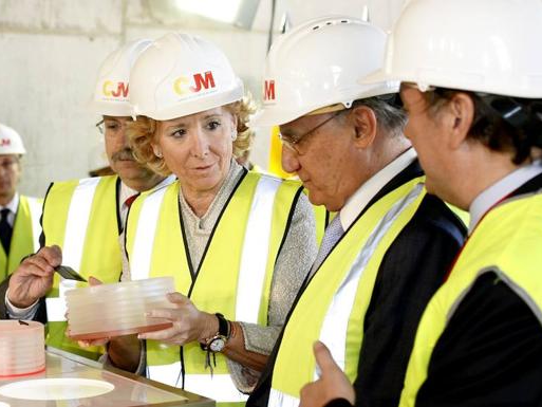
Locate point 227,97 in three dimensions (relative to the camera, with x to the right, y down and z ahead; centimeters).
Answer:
(-15, -36, 369)

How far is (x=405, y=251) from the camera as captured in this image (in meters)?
2.43

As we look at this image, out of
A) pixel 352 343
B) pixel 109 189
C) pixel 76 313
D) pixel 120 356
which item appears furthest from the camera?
pixel 109 189

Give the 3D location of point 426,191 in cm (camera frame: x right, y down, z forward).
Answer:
(37, -3, 257)

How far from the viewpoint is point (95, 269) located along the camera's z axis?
4380 mm

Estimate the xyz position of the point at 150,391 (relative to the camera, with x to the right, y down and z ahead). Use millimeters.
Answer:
(-291, 455, 2600)

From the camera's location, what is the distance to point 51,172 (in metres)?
8.14

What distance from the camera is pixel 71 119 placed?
810 centimetres

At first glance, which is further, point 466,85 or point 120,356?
point 120,356

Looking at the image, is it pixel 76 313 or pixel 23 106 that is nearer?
pixel 76 313

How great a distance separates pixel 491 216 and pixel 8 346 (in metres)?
1.37

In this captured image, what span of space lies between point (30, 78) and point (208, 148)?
15.5ft

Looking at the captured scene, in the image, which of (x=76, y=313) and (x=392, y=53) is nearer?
(x=392, y=53)

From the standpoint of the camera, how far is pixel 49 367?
2.90 meters

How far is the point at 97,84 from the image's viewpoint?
4.50 meters

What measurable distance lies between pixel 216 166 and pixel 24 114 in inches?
186

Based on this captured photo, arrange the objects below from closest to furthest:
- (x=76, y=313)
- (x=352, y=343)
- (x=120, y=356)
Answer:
(x=352, y=343)
(x=76, y=313)
(x=120, y=356)

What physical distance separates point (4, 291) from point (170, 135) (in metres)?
0.84

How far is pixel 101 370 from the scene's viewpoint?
9.36 feet

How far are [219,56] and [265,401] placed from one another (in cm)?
145

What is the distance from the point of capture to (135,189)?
436 centimetres

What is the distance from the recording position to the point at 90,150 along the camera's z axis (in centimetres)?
807

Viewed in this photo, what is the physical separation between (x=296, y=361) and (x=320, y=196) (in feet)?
1.48
